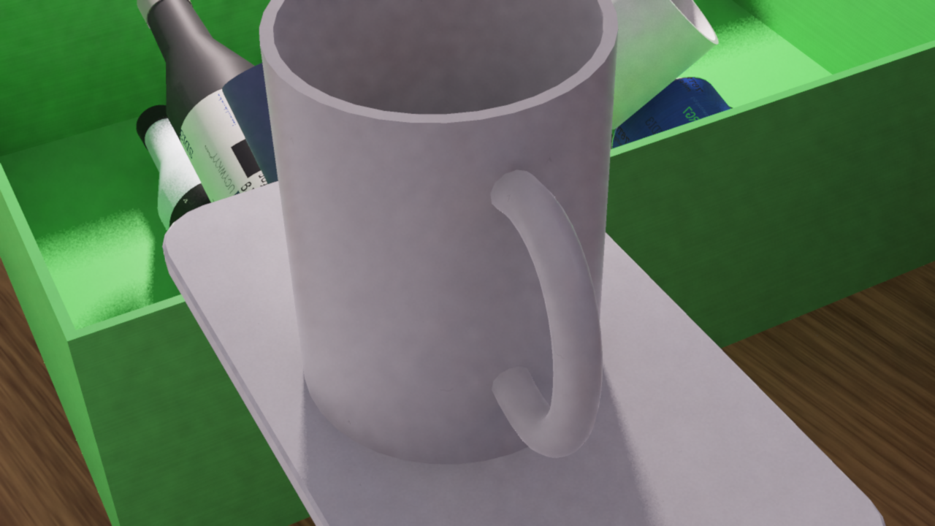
For the log: distance between the mug at pixel column 438, row 212 and pixel column 916, row 429? Measure in m. Roughly is fine.
Somewhere around 0.54m.
Work out how far pixel column 865, row 127 is from the camera's viewpoint. Measure in m. Roughly is fine.
Depth: 0.75m.
depth of pixel column 814, row 74
Measure in m. Roughly is fine.
Around 1.02m.
What's the camera's distance to pixel column 916, row 429? Measure in m. Roughly is fine.
Close to 0.76m.
At what distance from the camera does pixel column 751, row 44 appear? Measure in m. Roughly is fine.
The camera is 1.05m from pixel column 751, row 44.
Which of these is closer to the viewer: the mug at pixel column 438, row 212 or pixel column 61, row 51?
The mug at pixel column 438, row 212 is closer to the camera.
how far away is pixel column 375, row 396 from the camera in this shot
Measure in m. Roughly is fine.
The depth is 0.33m.
1m — is pixel column 278, row 484 closer than that to the camera? Write 1 for yes and 0 for no.
1
